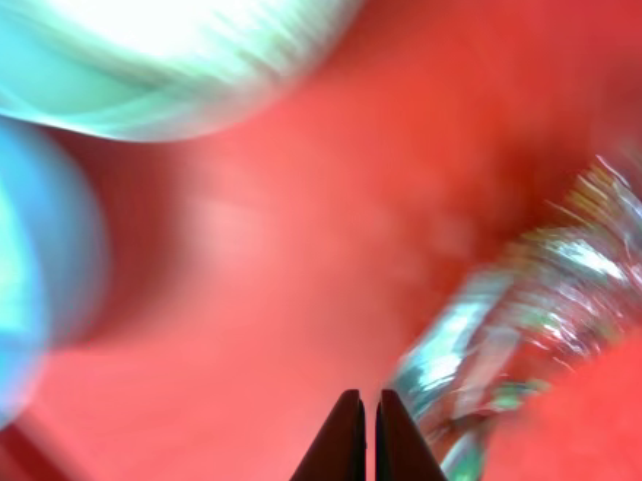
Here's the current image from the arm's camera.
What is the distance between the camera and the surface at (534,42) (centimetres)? ~13.4 centimetres.
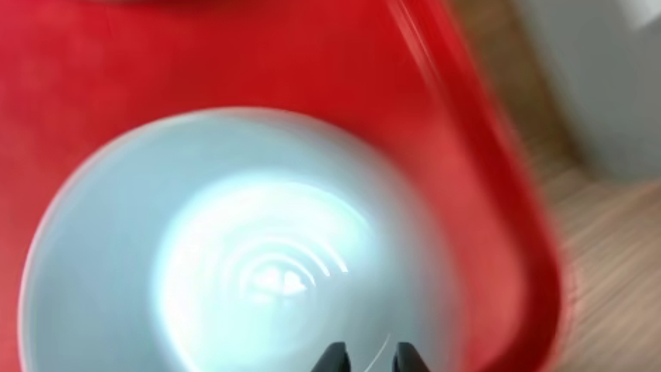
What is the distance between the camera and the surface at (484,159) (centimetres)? ~21.2 centimetres.
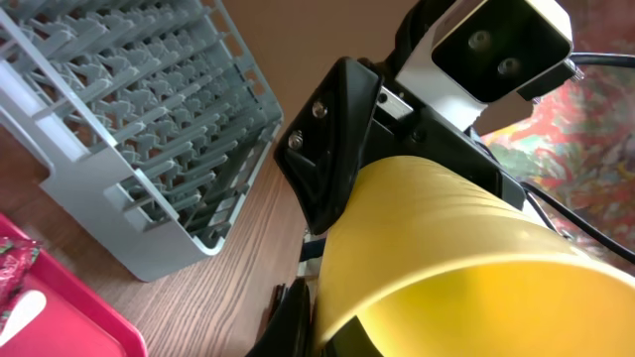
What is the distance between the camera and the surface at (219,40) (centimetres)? ~65.3 centimetres.
